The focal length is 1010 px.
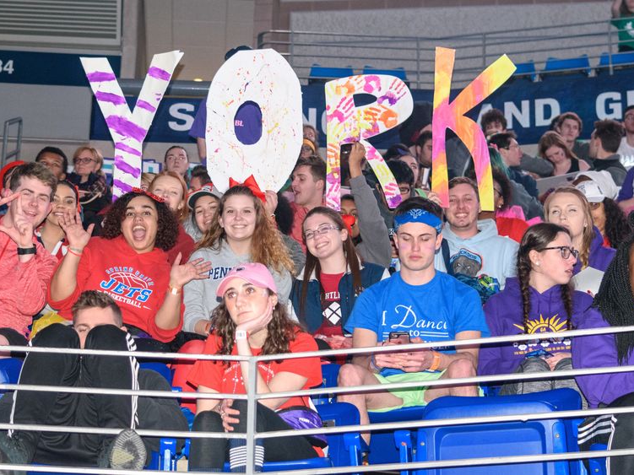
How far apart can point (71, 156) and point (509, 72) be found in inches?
233

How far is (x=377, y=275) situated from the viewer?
512 cm

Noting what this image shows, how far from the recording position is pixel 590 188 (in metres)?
5.96

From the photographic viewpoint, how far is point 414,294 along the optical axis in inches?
176

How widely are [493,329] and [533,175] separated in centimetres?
400

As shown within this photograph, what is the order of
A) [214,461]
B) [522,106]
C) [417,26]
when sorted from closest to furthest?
1. [214,461]
2. [522,106]
3. [417,26]

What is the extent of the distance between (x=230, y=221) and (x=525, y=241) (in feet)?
4.85

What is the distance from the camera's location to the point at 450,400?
11.4 feet

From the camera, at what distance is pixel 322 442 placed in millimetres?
3667

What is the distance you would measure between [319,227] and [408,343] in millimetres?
1470

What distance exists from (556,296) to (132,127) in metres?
2.88

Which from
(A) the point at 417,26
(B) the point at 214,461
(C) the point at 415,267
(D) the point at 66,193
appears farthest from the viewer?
(A) the point at 417,26

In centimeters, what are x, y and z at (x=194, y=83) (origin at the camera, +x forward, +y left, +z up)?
(1001, 122, 153)

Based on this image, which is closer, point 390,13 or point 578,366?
point 578,366

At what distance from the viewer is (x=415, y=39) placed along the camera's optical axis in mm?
10530

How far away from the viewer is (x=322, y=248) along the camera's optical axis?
5095 mm

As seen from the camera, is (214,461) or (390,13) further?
(390,13)

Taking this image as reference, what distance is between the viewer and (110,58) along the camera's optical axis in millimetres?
11355

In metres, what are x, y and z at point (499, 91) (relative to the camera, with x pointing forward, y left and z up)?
(9.91, -1.78, 1.43)

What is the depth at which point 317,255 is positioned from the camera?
513 cm

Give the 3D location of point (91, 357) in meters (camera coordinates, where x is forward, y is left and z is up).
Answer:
(3.71, 0.83, -0.44)

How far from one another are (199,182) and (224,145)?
1240mm

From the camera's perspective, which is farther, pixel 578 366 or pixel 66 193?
pixel 66 193
